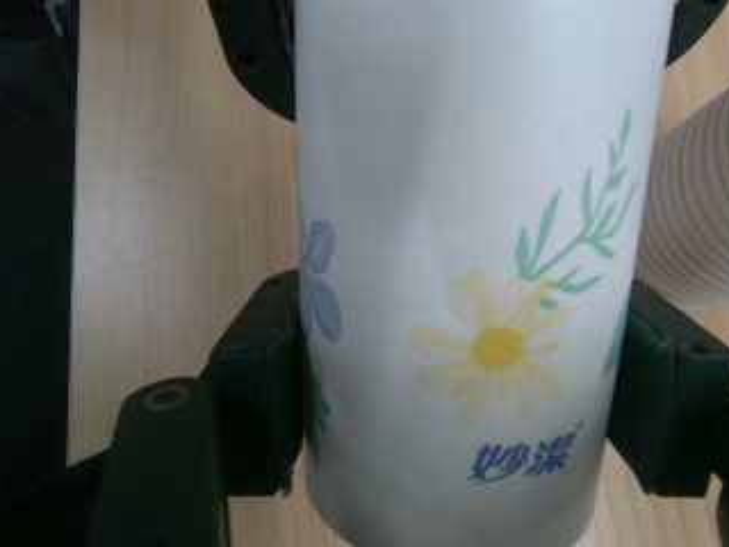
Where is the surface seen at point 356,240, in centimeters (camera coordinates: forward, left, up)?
(5.6, 0.1, 0.4)

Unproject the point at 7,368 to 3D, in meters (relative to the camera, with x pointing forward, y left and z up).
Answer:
(0.233, 0.159, -0.042)

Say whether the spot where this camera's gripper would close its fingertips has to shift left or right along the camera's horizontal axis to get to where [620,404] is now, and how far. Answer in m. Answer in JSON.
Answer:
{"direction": "right", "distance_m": 0.022}

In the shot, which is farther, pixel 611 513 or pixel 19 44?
pixel 19 44

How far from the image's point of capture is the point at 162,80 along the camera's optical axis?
0.684ft

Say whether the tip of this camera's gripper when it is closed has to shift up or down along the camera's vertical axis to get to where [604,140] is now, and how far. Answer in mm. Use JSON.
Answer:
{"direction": "up", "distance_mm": 21}

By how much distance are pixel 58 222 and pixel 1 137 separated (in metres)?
0.055

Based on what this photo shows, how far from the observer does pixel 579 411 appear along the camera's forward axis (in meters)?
0.063

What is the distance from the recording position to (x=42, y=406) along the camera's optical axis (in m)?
0.234

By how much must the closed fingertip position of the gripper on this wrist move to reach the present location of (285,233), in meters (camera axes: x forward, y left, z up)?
(0.086, 0.048, 0.022)

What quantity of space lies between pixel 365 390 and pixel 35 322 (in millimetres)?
237

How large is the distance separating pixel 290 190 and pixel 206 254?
41 millimetres

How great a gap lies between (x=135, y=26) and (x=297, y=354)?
0.652 ft

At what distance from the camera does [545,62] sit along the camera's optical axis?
0.156 feet

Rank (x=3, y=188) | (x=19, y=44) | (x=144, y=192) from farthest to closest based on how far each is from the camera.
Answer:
(x=19, y=44)
(x=3, y=188)
(x=144, y=192)

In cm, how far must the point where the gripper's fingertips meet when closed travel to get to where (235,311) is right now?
10.2

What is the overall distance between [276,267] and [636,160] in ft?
0.501

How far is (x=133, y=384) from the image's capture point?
18.2 centimetres

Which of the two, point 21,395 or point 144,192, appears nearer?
point 144,192

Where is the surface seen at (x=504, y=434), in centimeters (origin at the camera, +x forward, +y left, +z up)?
(6.0, -1.8, -2.0)

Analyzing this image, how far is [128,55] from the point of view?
0.210m

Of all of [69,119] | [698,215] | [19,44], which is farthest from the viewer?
[19,44]

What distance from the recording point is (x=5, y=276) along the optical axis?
0.243m

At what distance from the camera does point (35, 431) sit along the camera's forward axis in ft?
0.758

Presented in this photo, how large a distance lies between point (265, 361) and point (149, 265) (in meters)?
0.143

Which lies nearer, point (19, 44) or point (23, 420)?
point (23, 420)

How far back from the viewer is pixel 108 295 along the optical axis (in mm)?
189
